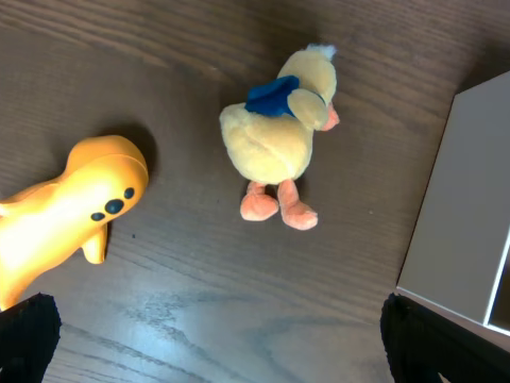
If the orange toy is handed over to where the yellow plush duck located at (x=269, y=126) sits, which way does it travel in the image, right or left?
Right
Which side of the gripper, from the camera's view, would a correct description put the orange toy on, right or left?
Left
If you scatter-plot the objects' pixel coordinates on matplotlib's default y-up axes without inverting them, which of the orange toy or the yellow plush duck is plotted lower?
The yellow plush duck
